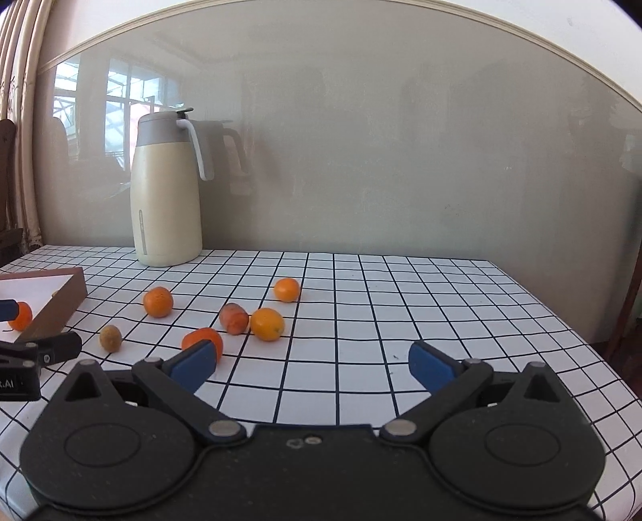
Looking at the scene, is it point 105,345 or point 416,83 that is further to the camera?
point 416,83

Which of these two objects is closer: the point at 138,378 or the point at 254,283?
the point at 138,378

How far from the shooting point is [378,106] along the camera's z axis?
49.5 cm

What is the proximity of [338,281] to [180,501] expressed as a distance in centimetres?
42.1

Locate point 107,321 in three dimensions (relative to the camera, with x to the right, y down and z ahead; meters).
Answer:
(-0.259, 0.062, 0.310)

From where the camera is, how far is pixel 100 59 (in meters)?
0.46

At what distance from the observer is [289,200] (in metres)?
0.57

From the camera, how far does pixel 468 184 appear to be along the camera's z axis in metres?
0.53

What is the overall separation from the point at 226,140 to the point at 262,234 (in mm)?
204

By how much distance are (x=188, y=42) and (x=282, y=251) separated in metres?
0.51

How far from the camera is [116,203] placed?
589 millimetres

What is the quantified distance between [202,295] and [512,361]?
39.5 centimetres

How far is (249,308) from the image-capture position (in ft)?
1.21

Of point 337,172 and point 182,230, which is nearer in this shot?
point 182,230

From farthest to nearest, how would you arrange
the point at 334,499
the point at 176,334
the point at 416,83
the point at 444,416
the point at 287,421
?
the point at 416,83 → the point at 176,334 → the point at 287,421 → the point at 444,416 → the point at 334,499

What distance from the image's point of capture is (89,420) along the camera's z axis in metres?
0.05

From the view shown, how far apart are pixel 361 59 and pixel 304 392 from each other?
563 mm

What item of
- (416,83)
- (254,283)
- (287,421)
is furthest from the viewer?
(416,83)

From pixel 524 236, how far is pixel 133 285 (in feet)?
2.58

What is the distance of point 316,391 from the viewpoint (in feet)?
0.78

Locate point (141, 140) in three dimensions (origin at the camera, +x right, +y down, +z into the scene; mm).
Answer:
(-295, -227, 415)

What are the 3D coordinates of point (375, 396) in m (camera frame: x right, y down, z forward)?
(0.052, 0.104, 0.232)

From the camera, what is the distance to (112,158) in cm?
55.1
